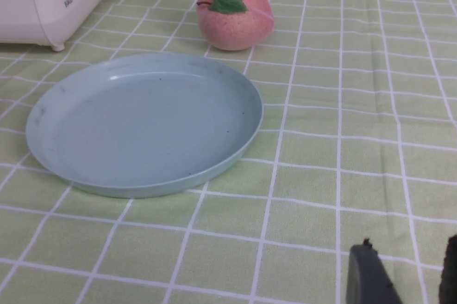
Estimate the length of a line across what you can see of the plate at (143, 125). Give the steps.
Physical span ≈ 18.2 cm
Opposite edges: (26, 138), (262, 113)
Span in pixels = √((262 - 26)² + (138 - 113)²) = 237 px
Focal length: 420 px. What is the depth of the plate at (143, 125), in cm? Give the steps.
Distance = focal length × physical span / span in pixels = 420 × 18.2 / 237 = 32.3 cm
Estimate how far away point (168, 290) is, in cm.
24.1
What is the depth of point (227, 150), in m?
0.327
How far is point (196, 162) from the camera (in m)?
0.318
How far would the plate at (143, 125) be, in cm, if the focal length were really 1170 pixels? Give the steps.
Distance = focal length × physical span / span in pixels = 1170 × 18.2 / 237 = 89.8 cm
